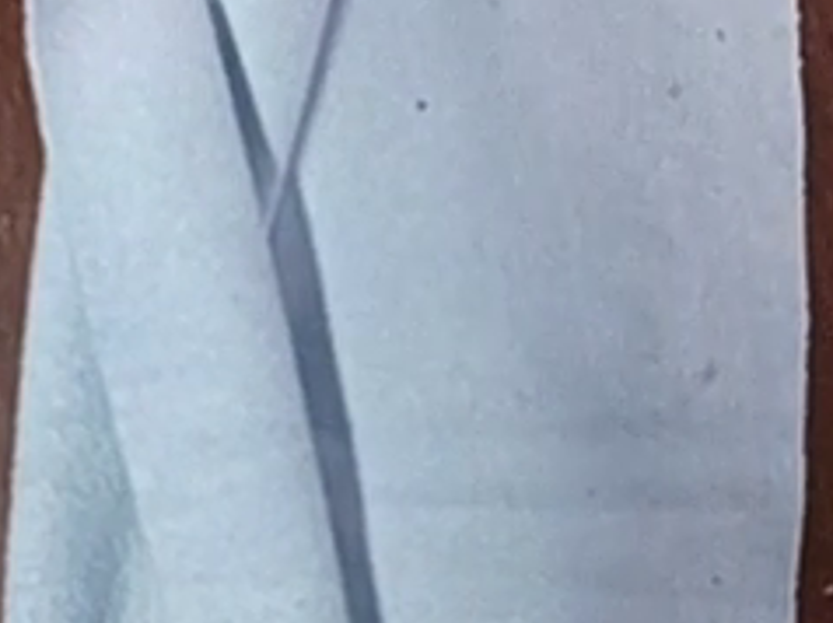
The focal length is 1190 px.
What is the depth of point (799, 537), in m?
0.11
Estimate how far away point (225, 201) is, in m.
0.10
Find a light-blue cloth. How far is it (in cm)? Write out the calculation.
Pixel: (411, 502)
Endpoints: (16, 471), (800, 496)
Apparent size = √((800 - 16)² + (496 - 471)²) = 784 px
True size ≈ 7.5 cm
Depth = focal length · true size / apparent size = 1190 · 7.5 / 784 = 11.4 cm
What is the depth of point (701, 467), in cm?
11.2
